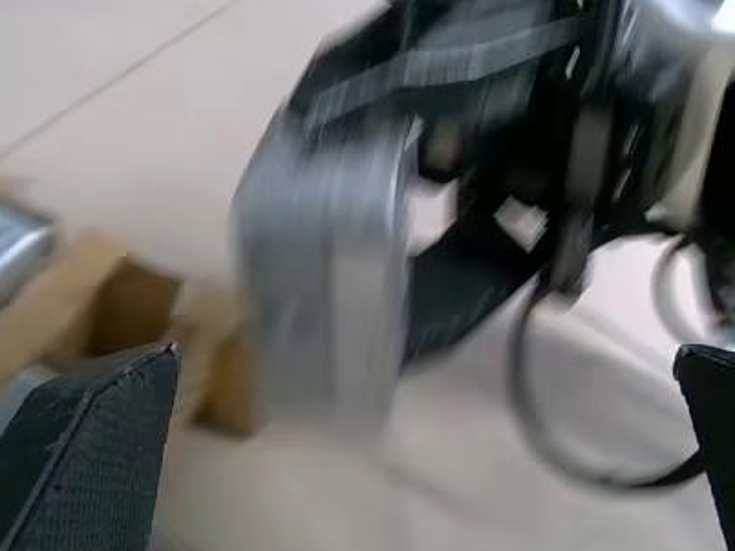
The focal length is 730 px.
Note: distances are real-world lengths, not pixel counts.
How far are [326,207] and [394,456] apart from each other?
192 mm

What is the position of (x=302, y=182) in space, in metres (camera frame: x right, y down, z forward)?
(-0.009, -0.013, 0.098)

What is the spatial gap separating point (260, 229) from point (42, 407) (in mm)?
37

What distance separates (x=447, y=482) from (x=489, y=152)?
0.151 metres

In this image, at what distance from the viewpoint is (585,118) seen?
0.487ft

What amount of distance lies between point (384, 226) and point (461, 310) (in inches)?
2.61

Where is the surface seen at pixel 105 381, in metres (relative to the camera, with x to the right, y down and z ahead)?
(-0.029, 0.012, 0.078)

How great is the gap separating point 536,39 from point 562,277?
5.8cm

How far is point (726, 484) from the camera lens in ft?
0.289

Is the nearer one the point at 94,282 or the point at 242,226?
the point at 242,226

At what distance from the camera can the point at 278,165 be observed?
101 millimetres

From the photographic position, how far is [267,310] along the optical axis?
104 millimetres

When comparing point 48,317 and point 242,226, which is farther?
point 48,317

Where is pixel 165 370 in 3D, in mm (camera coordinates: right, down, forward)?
(-28, 13, 99)

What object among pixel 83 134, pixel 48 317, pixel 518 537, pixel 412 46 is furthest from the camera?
pixel 83 134

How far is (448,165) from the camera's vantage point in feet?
0.564

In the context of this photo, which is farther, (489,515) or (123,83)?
(123,83)

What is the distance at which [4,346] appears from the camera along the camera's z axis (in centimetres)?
20.1

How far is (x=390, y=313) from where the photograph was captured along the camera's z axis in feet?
0.335

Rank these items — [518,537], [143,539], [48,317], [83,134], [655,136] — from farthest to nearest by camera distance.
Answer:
[83,134], [518,537], [48,317], [655,136], [143,539]

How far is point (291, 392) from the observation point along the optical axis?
10.9 centimetres

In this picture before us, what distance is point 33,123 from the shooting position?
333 mm

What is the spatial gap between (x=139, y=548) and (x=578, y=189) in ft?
0.376
